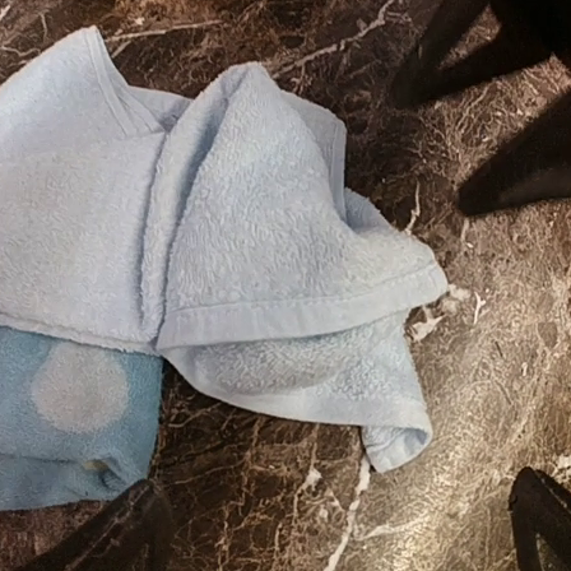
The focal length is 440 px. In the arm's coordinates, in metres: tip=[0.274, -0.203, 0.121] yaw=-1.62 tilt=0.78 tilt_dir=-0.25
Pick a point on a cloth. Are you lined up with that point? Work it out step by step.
Cloth: at (115, 214)
Going straight down, the gripper lands at: (297, 463)
Offset right in the image ≈ -0.085 m
Offset up in the image ≈ 0.104 m
Image right, in the arm's axes = (cos(yaw), sin(yaw)) = (cos(-1.62), sin(-1.62)) = (-0.049, -0.999)
Image up, in the arm's axes = (-sin(yaw), cos(yaw)) = (0.999, -0.049)
Move = offset right × image right + offset up × image up = -0.085 × (-0.049, -0.999) + 0.104 × (0.999, -0.049) = (0.108, 0.080) m
Goal = tip + move = (0.274, -0.203) + (0.108, 0.080) = (0.382, -0.123) m
Length of the move = √(0.108² + 0.080²) = 0.134 m
Lined up (within 0.02 m)? 0.134 ≥ 0.02, so no
